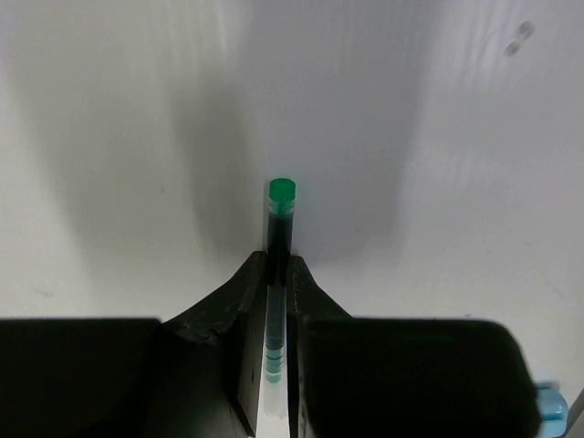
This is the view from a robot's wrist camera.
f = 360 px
Q1. If I drew a straight line from the thin dark green-capped pen at [280, 233] to the surface at [579, 190], how long would it be in mm? Digits only.
A1. 111

Q2. If I drew a straight line from the surface at [31, 191] to the surface at [527, 73], how long would it be in mm? Digits only.
A2. 178

Q3. If I drew a straight line from the surface at [401, 124] to the surface at [145, 197], how long would it be in mm? Digits only.
A3. 97

